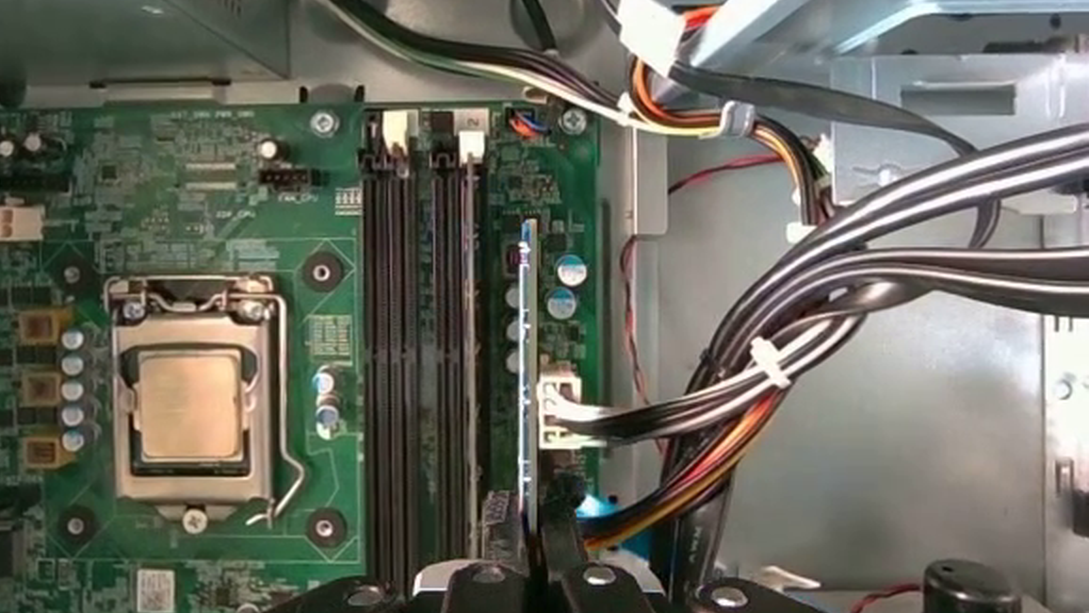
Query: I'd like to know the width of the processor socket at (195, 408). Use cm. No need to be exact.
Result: roughly 5 cm
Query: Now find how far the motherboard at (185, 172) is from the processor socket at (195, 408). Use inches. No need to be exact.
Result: My estimate is 3 in.
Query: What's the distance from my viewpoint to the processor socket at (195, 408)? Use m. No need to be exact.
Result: 0.22 m.
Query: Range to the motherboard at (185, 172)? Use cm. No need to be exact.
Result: 22 cm.
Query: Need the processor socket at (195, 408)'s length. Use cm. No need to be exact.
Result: About 7 cm, I think.
